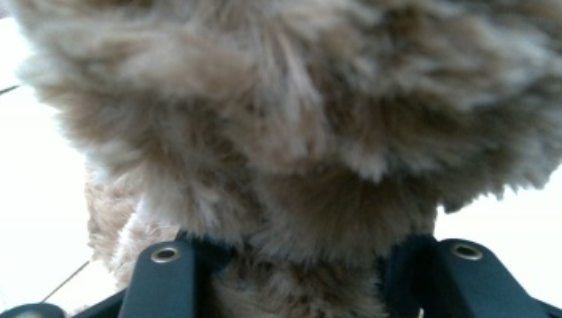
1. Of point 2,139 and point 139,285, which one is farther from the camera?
Point 2,139, I'd say.
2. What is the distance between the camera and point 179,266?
Maybe 6.9 centimeters.
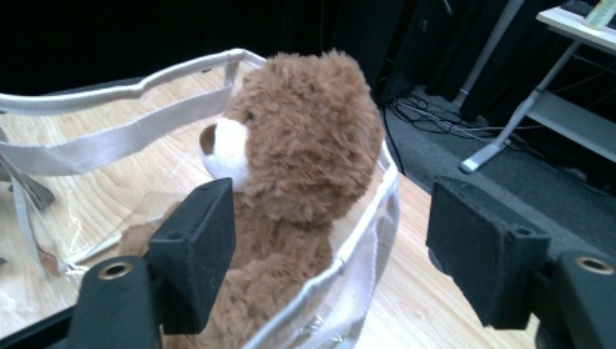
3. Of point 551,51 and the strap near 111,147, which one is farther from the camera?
Point 551,51, I'd say.
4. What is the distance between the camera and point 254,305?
Maybe 17.8 centimeters.
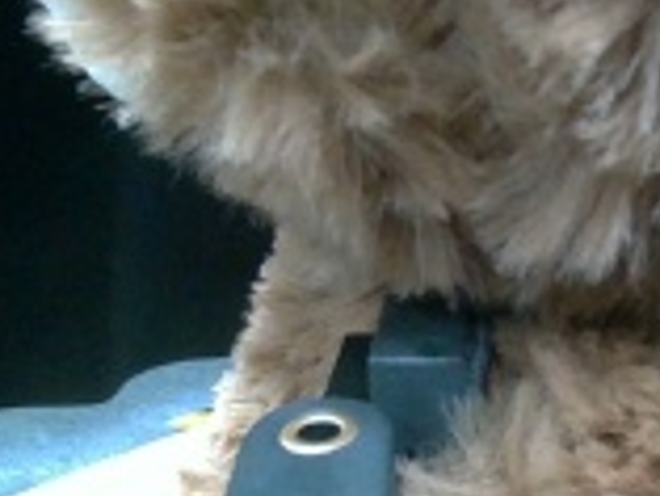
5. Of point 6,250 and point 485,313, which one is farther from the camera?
Point 6,250, I'd say.
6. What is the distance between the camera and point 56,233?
Maybe 156.3 centimeters.
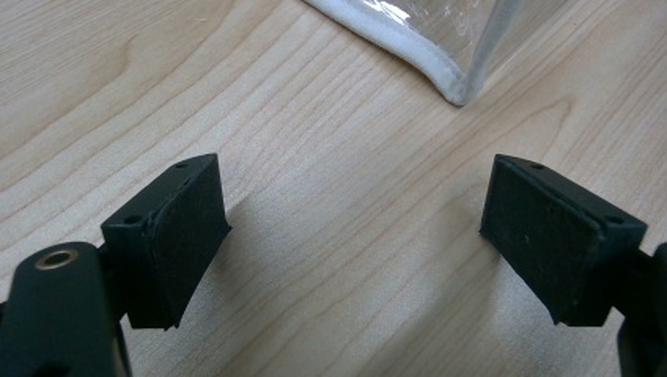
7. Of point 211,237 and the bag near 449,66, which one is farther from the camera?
The bag near 449,66, I'd say.
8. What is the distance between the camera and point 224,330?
Maybe 9.3 centimeters.
